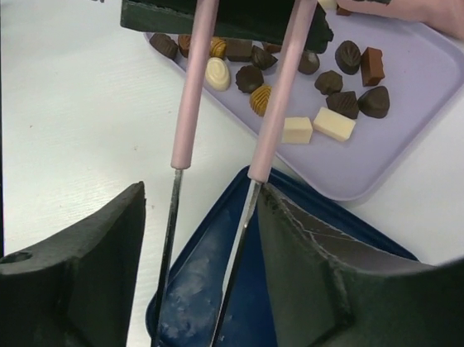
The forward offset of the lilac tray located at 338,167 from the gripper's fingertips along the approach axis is 4.9 in.
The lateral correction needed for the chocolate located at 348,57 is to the right.
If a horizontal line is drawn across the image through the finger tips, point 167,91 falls above it.
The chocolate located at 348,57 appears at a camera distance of 14.6 in.
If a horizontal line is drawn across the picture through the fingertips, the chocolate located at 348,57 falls above it.
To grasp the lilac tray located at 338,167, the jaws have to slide right.
